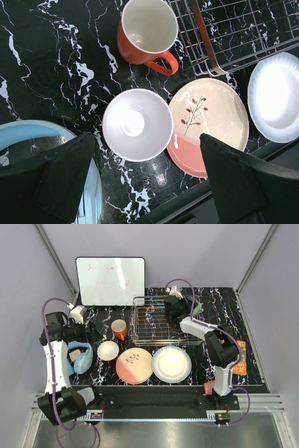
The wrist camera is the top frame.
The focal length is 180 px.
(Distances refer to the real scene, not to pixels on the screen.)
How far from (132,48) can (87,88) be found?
0.12m

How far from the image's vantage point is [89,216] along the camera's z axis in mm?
229

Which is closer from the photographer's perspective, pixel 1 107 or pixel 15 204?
pixel 15 204

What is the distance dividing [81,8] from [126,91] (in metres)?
0.18

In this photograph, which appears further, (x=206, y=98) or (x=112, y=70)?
(x=206, y=98)

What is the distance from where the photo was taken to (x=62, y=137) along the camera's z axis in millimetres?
304

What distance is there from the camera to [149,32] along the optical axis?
0.32 meters

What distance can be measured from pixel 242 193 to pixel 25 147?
0.32 meters

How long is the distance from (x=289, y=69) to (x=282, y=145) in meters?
0.19

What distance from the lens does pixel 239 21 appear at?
16.83 inches

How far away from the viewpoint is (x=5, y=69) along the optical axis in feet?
0.93

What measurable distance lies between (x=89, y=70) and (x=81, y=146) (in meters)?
0.23

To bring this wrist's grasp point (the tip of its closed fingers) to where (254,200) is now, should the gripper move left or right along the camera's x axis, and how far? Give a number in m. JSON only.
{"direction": "right", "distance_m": 0.046}

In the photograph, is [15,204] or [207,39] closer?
[15,204]

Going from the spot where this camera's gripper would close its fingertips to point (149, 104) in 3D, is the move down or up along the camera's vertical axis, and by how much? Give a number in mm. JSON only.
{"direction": "up", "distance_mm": 36}

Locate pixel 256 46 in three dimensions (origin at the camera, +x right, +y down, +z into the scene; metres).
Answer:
(0.261, -0.166, 0.443)

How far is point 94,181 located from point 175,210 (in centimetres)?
20.9

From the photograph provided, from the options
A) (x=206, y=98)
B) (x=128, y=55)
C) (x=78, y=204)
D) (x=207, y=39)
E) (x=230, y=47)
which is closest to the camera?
(x=78, y=204)

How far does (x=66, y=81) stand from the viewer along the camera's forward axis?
0.31 meters

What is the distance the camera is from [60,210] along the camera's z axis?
9.2 cm

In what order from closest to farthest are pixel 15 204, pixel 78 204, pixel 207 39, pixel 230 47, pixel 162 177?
pixel 15 204 → pixel 78 204 → pixel 207 39 → pixel 162 177 → pixel 230 47

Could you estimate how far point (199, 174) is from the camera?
1.235ft

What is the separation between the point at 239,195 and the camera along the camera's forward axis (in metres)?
0.09

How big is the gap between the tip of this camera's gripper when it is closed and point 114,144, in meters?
0.15

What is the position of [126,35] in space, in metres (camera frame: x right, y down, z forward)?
(-0.031, -0.103, 0.239)

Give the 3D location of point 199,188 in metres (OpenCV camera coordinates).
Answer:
(0.106, 0.162, 0.393)

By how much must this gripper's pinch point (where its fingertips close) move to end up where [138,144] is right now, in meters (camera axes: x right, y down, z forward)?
(-0.019, 0.035, 0.174)
